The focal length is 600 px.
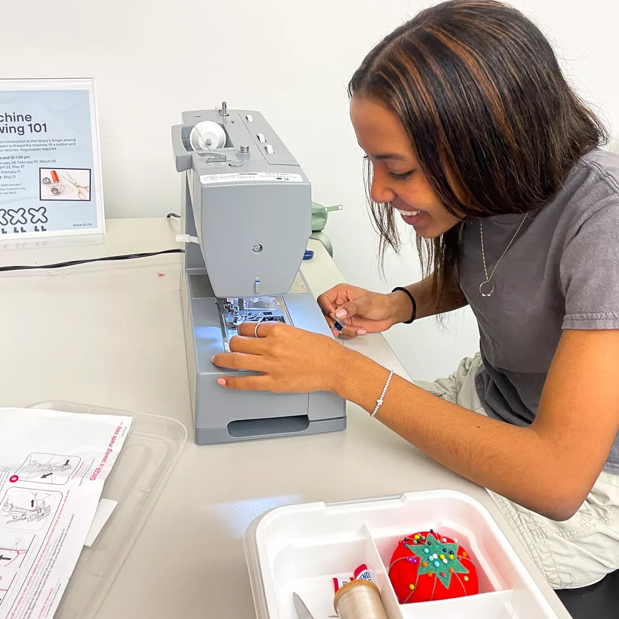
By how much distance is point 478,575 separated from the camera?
0.62m

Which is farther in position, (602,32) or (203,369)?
(602,32)

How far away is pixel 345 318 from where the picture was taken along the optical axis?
1140 millimetres

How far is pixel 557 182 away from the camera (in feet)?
2.74

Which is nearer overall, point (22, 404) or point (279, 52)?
point (22, 404)

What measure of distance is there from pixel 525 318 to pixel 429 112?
0.37 meters

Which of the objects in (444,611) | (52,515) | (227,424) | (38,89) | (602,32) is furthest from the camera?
(602,32)

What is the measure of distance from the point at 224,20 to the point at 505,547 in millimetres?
1274

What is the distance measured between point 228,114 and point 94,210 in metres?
0.52

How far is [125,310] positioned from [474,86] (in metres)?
0.76

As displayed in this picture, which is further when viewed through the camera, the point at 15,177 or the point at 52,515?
the point at 15,177

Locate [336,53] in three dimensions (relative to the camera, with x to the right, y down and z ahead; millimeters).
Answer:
(67, -641, 1499)

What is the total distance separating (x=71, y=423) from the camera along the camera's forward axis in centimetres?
86

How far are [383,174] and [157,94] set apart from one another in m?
0.82

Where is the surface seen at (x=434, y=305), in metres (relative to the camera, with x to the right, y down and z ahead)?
(0.26, -0.01, 1.27)

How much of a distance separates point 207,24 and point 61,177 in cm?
49

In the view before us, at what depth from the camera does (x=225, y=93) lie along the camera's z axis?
1.48m

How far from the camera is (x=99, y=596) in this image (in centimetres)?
62

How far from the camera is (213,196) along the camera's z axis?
0.74 m

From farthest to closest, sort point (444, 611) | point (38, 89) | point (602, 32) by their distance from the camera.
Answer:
point (602, 32), point (38, 89), point (444, 611)

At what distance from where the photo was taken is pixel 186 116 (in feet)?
3.43

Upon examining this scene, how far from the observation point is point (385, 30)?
59.5 inches

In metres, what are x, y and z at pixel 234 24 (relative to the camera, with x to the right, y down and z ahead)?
(-0.18, -0.67, 1.41)
